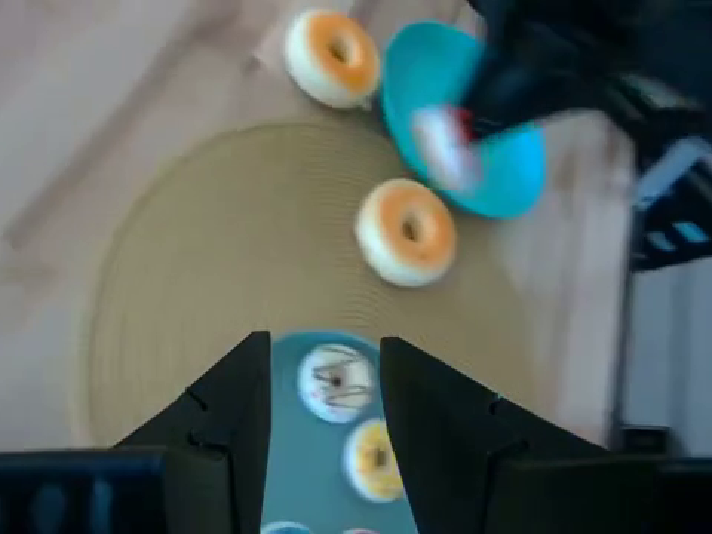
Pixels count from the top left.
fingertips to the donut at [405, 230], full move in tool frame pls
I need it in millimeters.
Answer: 78 mm to the right, then 40 mm down, then 260 mm forward
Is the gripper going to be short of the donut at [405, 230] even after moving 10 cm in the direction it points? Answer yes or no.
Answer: yes
